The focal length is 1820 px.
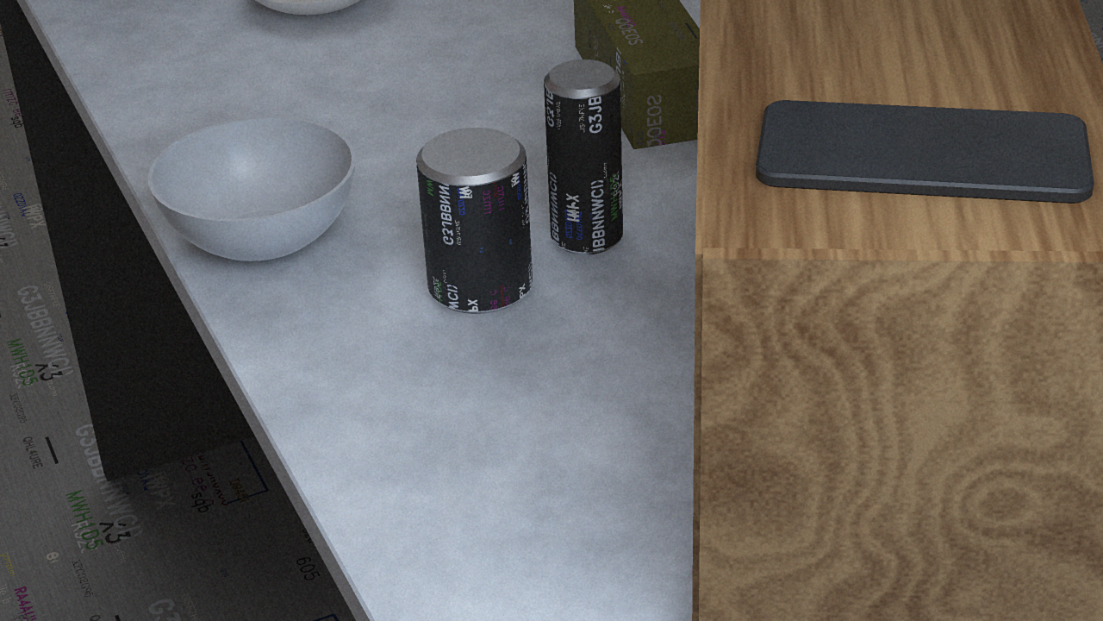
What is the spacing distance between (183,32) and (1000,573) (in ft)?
3.237

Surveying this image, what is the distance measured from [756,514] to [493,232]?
36.7cm

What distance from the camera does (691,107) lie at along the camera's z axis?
142.7 cm

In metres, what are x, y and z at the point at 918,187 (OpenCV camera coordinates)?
(0.175, -0.059, 0.867)

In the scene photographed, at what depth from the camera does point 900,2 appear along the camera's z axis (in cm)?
104.6

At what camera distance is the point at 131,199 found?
4.689 feet

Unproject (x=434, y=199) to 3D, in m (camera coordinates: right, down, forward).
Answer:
(-0.078, -0.074, 1.211)

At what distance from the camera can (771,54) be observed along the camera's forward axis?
99.7 centimetres

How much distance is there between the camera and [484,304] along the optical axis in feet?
4.097

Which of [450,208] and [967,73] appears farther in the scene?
[450,208]

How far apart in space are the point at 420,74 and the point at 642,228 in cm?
31.4

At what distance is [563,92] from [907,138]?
0.385 m

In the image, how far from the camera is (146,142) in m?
1.476

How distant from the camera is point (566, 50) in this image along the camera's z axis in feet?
5.195

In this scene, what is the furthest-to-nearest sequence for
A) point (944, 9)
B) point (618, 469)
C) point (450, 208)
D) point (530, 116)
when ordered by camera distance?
point (530, 116)
point (450, 208)
point (618, 469)
point (944, 9)

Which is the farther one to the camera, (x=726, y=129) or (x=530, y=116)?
(x=530, y=116)

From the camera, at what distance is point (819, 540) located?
3.032 feet
